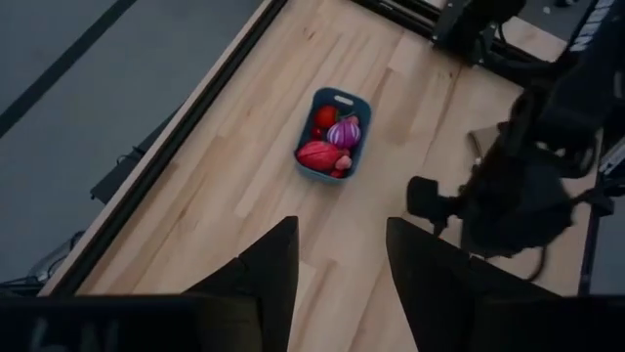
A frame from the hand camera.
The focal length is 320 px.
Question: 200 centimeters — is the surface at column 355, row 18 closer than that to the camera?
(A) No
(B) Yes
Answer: (B)

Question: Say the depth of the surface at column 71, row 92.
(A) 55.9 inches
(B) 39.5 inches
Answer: (A)

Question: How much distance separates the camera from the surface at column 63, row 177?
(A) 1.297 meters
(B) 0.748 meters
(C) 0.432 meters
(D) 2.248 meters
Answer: (A)

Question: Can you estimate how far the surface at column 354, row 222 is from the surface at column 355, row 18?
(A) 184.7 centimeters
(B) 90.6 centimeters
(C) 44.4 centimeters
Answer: (C)

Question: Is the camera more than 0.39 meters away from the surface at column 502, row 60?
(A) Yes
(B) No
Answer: (A)

